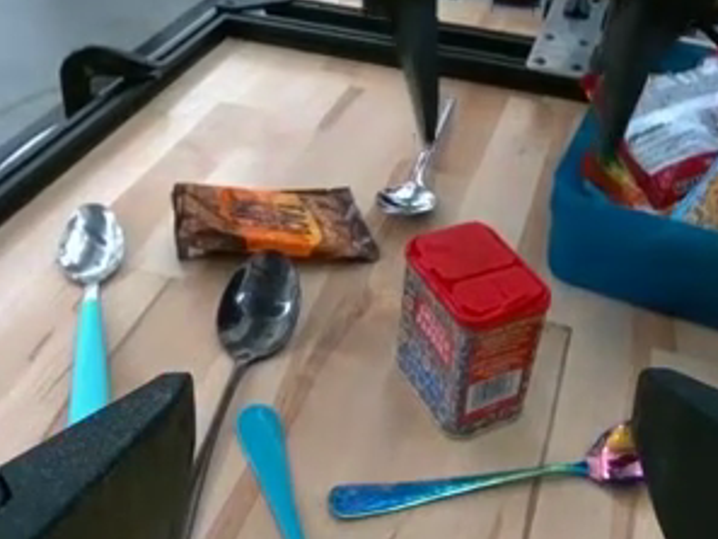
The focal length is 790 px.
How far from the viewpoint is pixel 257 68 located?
69.0 centimetres

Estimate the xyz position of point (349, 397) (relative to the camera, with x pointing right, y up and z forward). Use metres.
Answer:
(-0.005, -0.066, 0.402)

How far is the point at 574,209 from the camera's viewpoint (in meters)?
0.442

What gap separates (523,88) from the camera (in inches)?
26.46

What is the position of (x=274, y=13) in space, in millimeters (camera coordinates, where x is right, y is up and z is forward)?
(-82, 248, 756)

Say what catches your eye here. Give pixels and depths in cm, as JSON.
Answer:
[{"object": "brown snack wrapper", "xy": [269, 218], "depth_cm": 49.0}, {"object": "jar", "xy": [470, 334], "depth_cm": 33.7}]

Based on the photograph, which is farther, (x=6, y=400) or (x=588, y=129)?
(x=588, y=129)

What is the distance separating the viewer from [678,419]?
95 mm

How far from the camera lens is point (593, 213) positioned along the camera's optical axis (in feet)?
1.435

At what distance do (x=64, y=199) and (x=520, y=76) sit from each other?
38.5 centimetres

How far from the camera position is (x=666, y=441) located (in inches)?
3.85

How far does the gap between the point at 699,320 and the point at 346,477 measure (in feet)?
0.757

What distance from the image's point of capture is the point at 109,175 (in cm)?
55.1

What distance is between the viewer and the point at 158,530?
9.1 cm

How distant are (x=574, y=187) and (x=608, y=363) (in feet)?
0.404

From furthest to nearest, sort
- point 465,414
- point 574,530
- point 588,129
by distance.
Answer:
point 588,129 → point 465,414 → point 574,530

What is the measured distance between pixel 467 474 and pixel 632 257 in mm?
164
